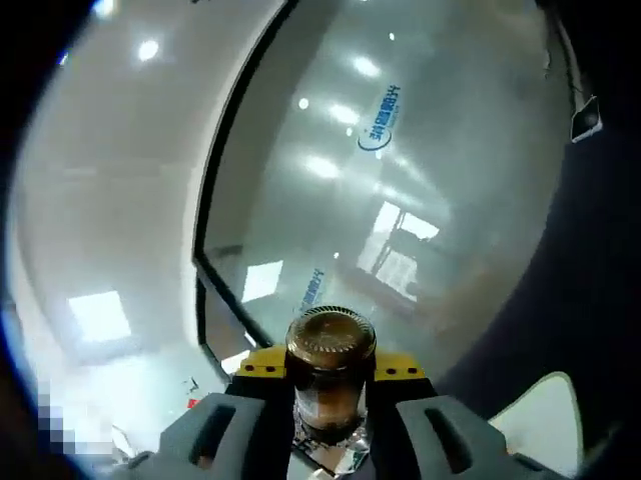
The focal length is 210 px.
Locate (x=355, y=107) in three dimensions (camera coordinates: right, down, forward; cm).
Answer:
(7.4, -44.7, 57.7)

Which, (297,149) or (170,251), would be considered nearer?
(297,149)

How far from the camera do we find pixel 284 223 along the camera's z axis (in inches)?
30.68

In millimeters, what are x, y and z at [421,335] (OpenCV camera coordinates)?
(257, 260, 536)

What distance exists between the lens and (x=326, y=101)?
632 mm

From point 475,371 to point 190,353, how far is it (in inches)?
81.77

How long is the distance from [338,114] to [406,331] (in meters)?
0.722

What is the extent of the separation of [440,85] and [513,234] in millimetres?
457

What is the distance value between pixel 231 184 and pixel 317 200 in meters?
0.583

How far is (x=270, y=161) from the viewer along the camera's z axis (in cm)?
80.3

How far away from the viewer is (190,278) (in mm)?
1361

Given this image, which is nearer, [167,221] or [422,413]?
[422,413]

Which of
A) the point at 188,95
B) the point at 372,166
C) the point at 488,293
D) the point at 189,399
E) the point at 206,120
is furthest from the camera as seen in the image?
the point at 189,399

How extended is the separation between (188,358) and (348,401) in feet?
6.762

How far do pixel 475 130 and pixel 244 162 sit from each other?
95.2cm

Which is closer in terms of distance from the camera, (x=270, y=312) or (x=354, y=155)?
(x=354, y=155)

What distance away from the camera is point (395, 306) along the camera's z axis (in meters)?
0.576

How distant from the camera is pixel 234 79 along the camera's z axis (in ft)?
2.939

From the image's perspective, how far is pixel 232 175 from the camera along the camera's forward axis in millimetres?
975

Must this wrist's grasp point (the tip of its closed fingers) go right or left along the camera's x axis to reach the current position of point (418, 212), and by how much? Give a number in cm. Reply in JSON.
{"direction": "right", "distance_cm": 21.3}

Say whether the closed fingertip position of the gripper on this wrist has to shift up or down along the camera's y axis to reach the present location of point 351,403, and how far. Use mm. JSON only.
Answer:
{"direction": "down", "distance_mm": 26}

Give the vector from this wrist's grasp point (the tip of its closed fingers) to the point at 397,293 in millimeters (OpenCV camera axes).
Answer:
(172, 80, 442)

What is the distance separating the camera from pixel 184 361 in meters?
1.332

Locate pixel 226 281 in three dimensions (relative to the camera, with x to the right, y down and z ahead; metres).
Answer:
(-0.596, 0.203, 1.084)

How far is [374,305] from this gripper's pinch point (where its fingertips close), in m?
0.511

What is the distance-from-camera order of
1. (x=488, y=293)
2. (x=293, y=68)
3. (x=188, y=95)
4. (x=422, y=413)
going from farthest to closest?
(x=188, y=95) > (x=293, y=68) > (x=488, y=293) > (x=422, y=413)

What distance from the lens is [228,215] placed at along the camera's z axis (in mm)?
1011
